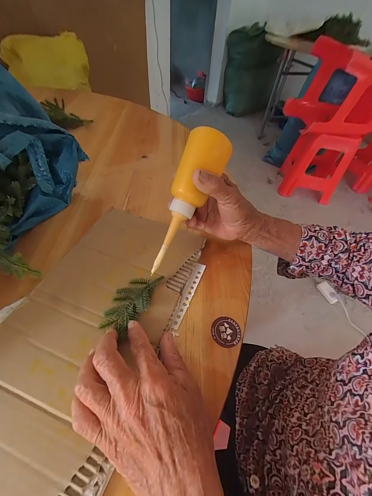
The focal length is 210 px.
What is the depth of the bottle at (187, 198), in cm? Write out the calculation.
Endpoints: (202, 125), (152, 275)
Real span ≈ 19.2 cm
Span in pixels = √((202 − 152)² + (275 − 125)²) = 158 px
Distance from the camera = focal length × real span ÷ span in pixels = 210 × 19.2 ÷ 158 = 25.5 cm
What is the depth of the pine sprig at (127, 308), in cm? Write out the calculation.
Endpoints: (154, 277), (120, 340)
Real span ≈ 8.3 cm
Span in pixels = √((154 − 120)² + (340 − 277)²) = 72 px
Distance from the camera = focal length × real span ÷ span in pixels = 210 × 8.3 ÷ 72 = 24.2 cm
